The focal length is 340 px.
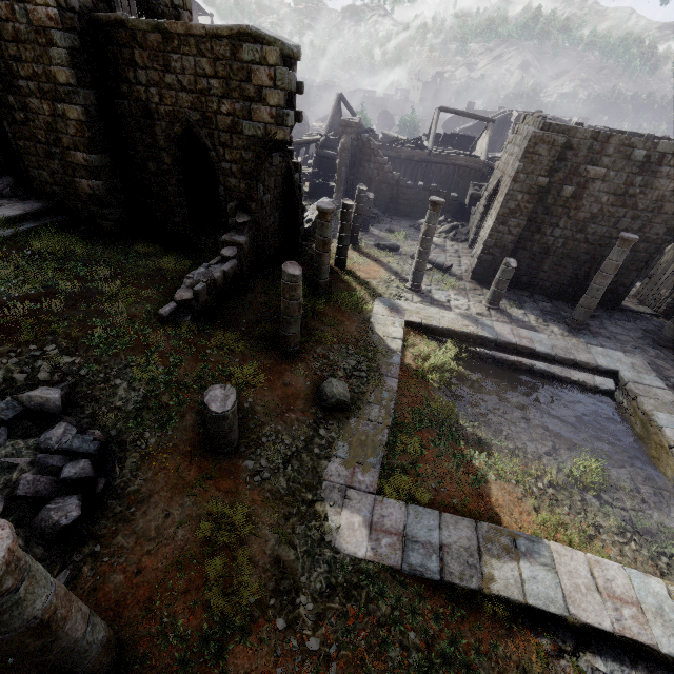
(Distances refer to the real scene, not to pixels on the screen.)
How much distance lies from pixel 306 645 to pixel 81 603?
3.11 metres

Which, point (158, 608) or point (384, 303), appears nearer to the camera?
point (158, 608)

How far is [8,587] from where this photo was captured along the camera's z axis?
2633 millimetres

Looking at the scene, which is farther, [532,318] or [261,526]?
[532,318]

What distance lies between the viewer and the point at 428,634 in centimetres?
525

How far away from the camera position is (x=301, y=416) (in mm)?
8164

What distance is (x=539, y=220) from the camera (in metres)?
15.0

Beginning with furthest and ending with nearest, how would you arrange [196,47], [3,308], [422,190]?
1. [422,190]
2. [196,47]
3. [3,308]

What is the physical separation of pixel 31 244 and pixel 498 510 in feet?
46.9

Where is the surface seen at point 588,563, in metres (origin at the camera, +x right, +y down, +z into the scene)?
(4.65, 4.20, 6.24)

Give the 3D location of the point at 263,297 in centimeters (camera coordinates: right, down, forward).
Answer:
(-242, -131, 1116)

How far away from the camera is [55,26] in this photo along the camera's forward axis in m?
8.68

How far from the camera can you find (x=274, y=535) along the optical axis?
6035 millimetres

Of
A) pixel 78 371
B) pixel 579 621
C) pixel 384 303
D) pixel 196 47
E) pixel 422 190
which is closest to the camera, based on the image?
pixel 579 621

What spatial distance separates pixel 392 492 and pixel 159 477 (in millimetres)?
4579

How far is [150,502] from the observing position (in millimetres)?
5863

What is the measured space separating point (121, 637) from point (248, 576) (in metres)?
1.71

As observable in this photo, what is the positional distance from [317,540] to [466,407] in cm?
585

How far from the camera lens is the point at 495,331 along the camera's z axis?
12648 mm

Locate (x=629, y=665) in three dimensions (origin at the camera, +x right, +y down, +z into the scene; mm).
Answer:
(4641, 5209, 5352)

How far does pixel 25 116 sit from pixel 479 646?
17317 millimetres

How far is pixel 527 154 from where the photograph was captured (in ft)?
44.1

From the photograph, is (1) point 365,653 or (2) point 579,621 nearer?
(1) point 365,653
